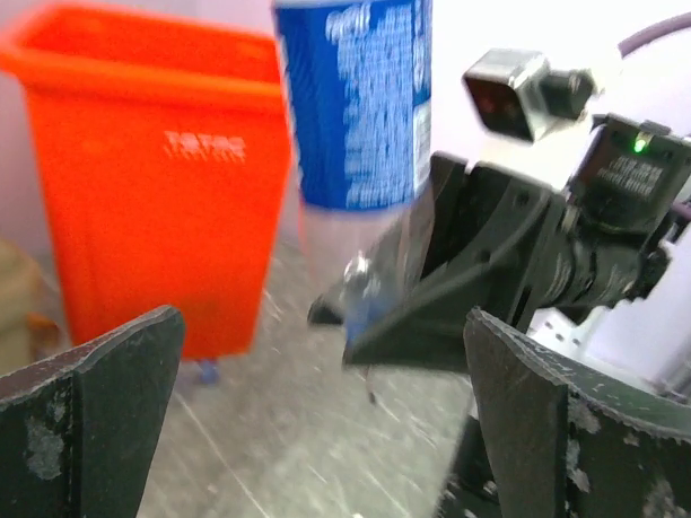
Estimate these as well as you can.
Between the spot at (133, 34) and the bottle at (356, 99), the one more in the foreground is the bottle at (356, 99).
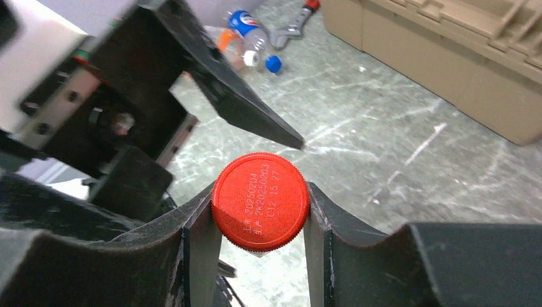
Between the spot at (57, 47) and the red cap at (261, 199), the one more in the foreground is the red cap at (261, 199).
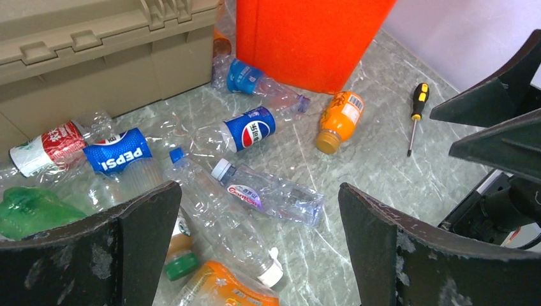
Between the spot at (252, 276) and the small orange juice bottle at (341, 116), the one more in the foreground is the spot at (252, 276).
